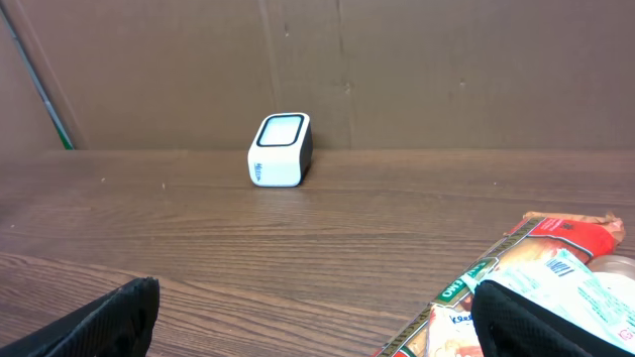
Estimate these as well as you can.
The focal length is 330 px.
What's nearer the camera in this picture, pixel (434,342) or pixel (556,105)?
Pixel (434,342)

Tell me whether pixel (293,219) is closer to the camera than pixel (332,272).
No

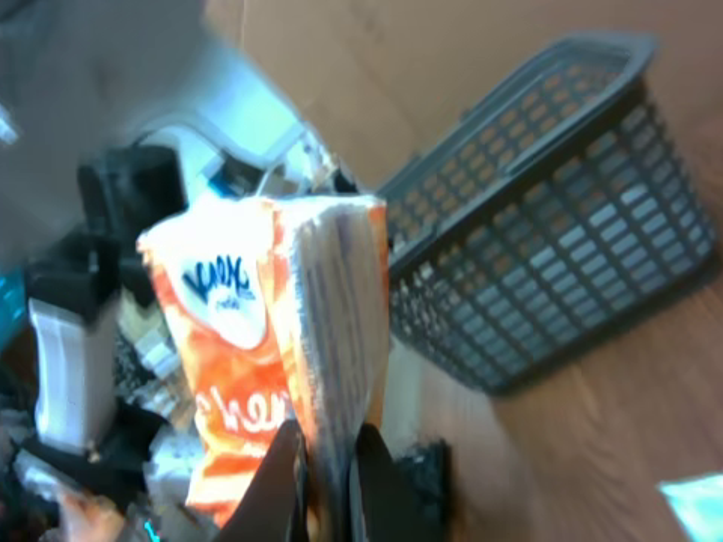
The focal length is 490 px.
What's nearer the camera in this picture, pixel (38,79) or pixel (649,29)?
Pixel (649,29)

Tell me whether pixel (3,76) is closer to the camera than pixel (104,372).
No

